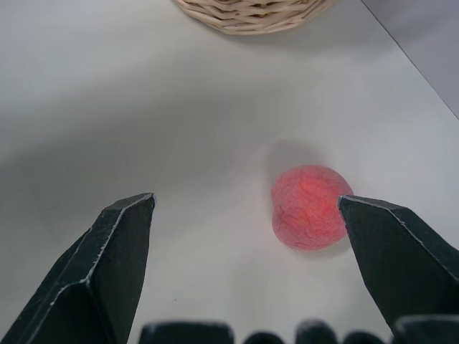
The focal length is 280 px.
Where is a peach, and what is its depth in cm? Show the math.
Pixel: (308, 206)
Edges: (312, 165), (312, 250)
Apparent span = 250 − 165 = 85 px
Physical span ≈ 5.5 cm
Depth = focal length × physical span / apparent span = 280 × 5.5 / 85 = 18.1 cm
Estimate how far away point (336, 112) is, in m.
0.247
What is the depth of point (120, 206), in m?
0.080
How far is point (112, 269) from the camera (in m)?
0.065
